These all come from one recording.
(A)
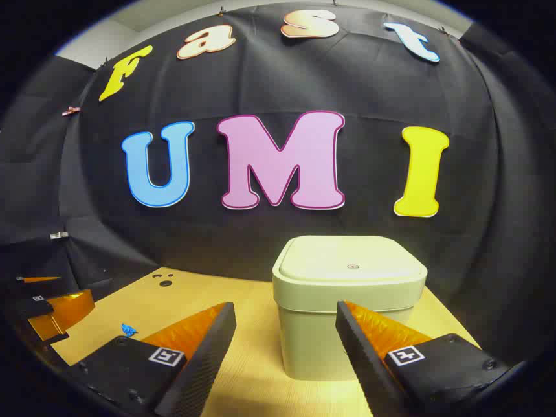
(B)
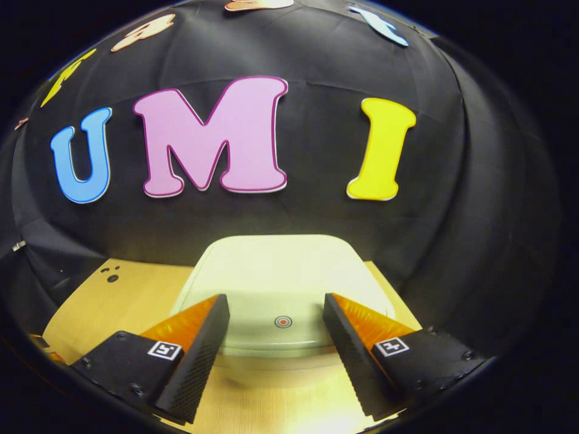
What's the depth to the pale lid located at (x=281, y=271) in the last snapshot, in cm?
19.8
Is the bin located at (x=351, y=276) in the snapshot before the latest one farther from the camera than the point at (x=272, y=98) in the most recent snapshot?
No.
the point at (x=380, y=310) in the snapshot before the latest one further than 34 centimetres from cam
No.
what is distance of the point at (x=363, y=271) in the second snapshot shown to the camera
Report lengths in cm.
19.9
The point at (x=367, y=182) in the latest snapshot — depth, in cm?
44.6
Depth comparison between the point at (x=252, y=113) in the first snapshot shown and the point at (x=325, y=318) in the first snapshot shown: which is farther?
point at (x=252, y=113) in the first snapshot shown
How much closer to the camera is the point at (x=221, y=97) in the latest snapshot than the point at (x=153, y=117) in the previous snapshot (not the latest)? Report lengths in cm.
25.5
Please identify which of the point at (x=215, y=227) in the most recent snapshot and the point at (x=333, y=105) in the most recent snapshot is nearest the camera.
point at (x=333, y=105) in the most recent snapshot
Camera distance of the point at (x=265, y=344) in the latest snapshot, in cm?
11.1
